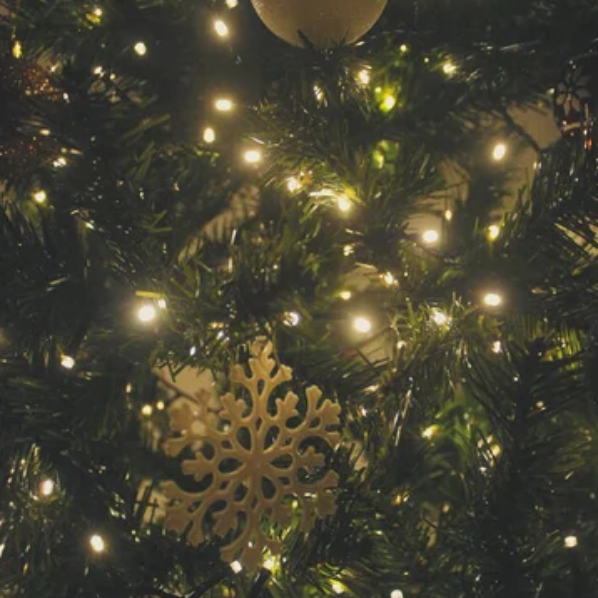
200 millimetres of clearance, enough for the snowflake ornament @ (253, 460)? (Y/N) Y
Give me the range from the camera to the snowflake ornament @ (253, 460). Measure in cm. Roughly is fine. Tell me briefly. In this image, the depth of the snowflake ornament @ (253, 460) is roughly 71 centimetres.
